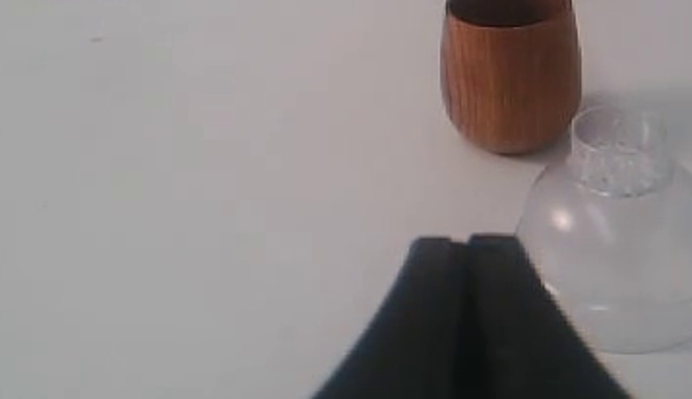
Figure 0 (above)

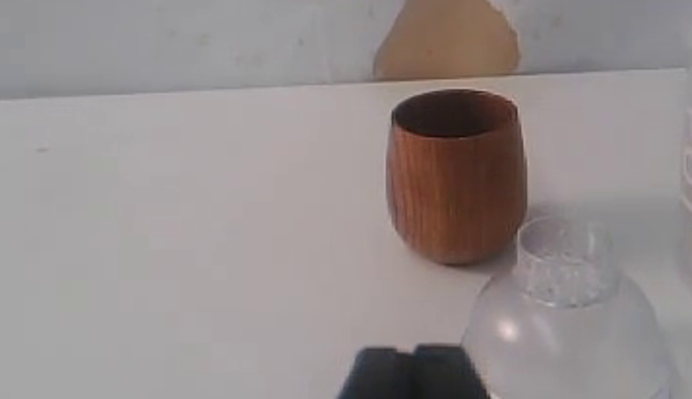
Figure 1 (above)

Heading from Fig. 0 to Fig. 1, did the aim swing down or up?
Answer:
up
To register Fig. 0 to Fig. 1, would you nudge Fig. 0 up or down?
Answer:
down
